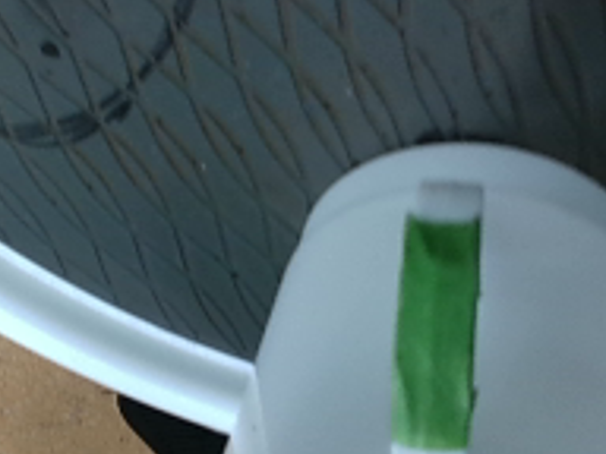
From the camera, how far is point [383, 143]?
16.7 cm.

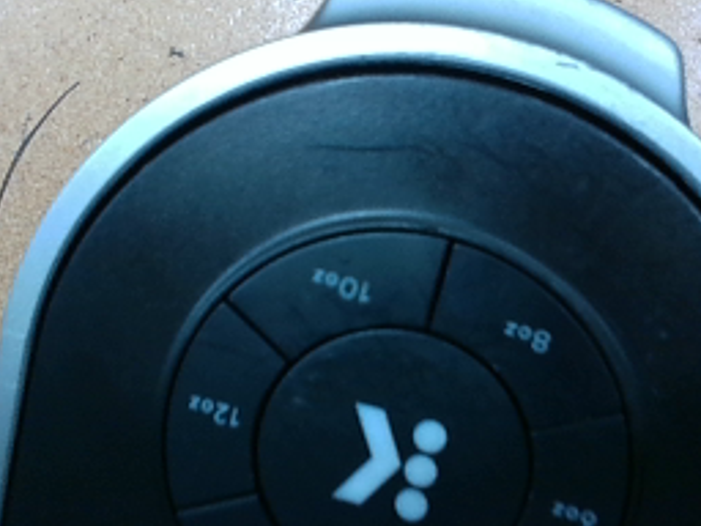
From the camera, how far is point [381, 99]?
11.1 cm.

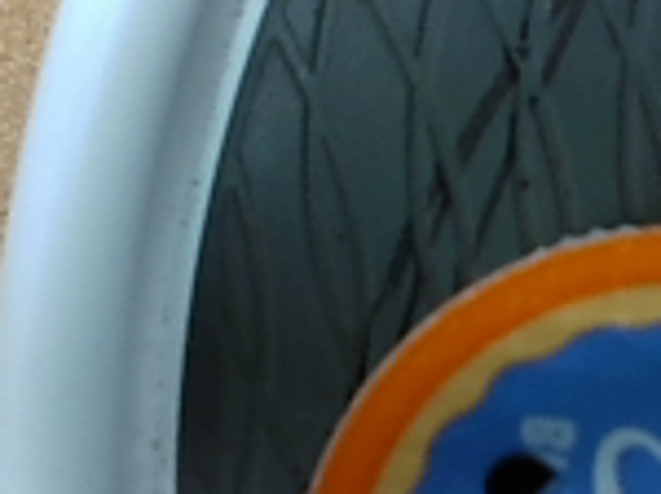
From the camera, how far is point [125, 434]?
13.0 cm.

